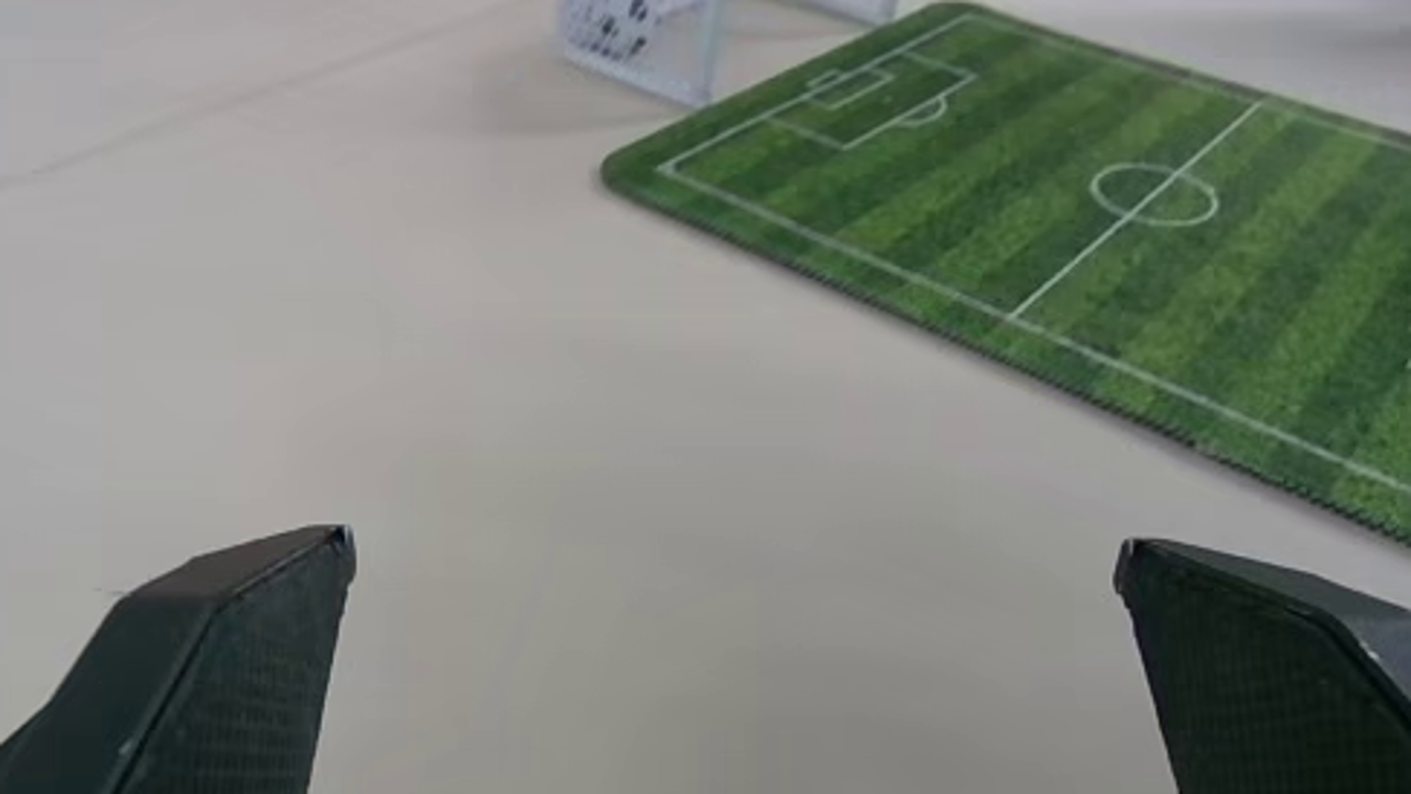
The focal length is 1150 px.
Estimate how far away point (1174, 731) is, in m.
0.09
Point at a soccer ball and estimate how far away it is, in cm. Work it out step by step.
Position in the image: (615, 21)
Opposite edges: (586, 9), (651, 35)
Apparent size = √((651 - 586)² + (35 - 9)²) = 70 px
Physical size ≈ 2.1 cm
Depth = focal length · physical size / apparent size = 1150 · 2.1 / 70 = 34.5 cm
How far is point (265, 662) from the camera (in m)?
0.08
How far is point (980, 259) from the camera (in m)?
0.28
